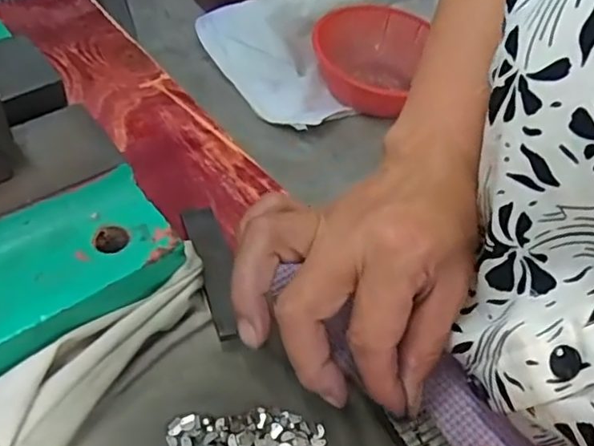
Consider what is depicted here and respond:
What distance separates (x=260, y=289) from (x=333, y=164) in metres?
1.175

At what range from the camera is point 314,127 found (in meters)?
1.423

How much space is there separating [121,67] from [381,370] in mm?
284

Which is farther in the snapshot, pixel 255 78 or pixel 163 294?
pixel 255 78

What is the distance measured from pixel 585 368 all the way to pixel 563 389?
0.013 m

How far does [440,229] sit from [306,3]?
5.200 feet

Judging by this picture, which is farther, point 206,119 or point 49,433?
point 206,119

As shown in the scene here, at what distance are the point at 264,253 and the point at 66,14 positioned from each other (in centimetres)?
30.2

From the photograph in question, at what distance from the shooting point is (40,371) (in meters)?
0.235

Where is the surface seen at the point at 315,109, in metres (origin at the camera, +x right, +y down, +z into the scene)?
(0.045, -0.277, 1.468)

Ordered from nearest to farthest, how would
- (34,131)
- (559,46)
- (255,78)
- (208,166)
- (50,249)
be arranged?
(559,46), (50,249), (34,131), (208,166), (255,78)

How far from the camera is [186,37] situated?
63.28 inches

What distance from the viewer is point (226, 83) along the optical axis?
155.6cm

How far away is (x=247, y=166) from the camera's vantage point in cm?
37.1

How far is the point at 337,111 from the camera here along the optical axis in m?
1.479

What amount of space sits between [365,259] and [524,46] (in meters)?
0.101

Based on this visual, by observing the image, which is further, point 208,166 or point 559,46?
point 208,166

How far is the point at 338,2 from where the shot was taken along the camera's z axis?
69.81 inches

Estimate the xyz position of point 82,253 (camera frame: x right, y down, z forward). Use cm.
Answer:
(-9.0, 1.3, 25.0)

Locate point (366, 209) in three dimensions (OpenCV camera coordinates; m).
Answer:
(0.029, -0.006, 0.251)

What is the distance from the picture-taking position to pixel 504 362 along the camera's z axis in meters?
0.239

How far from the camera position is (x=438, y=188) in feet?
0.861

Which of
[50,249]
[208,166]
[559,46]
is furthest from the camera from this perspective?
[208,166]
